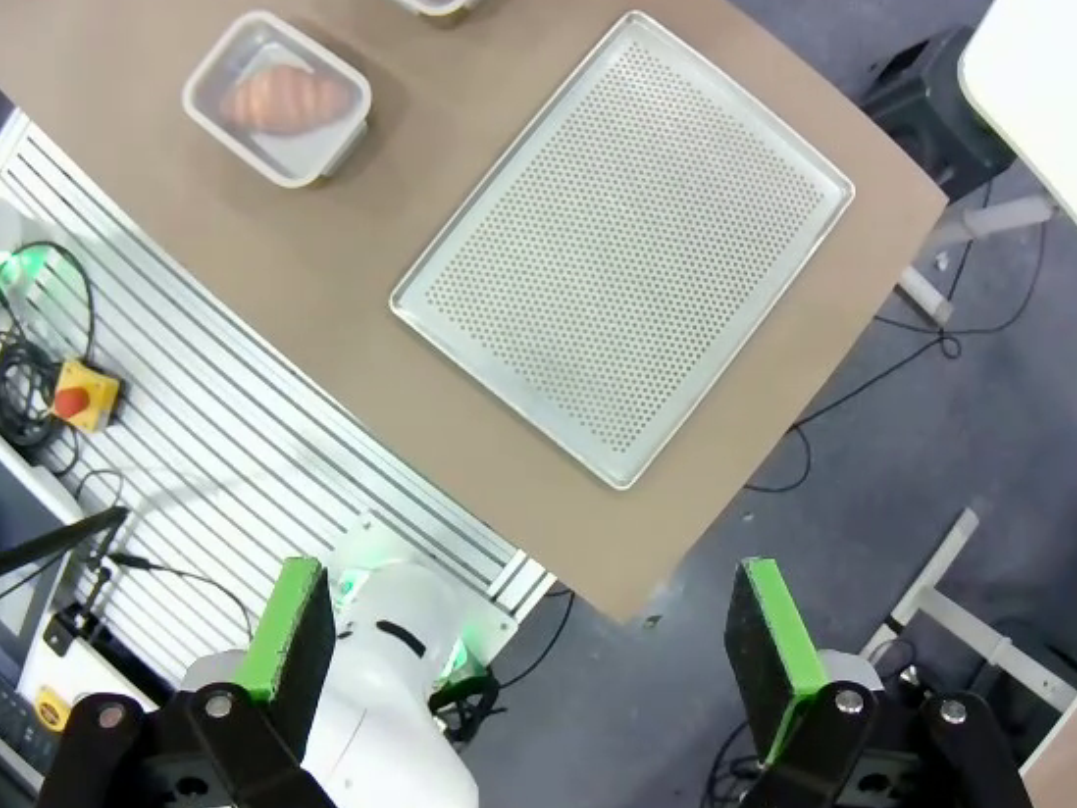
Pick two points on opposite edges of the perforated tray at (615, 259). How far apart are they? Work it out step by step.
Actual size ≈ 30.6 cm
Edge pixels: (507, 151), (744, 341)
Size in the image = sqrt((744 - 507)^2 + (341 - 151)^2) = 304 px
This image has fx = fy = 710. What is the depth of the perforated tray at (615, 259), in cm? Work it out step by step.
Distance from the camera = focal length * actual size / size in the image = 710 * 30.6 / 304 = 71.5 cm
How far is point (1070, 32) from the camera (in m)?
0.668
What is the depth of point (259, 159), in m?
0.639
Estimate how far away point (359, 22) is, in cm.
68.9
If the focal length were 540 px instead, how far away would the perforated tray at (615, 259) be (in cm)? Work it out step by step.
Distance from the camera = focal length * actual size / size in the image = 540 * 30.6 / 304 = 54.4 cm
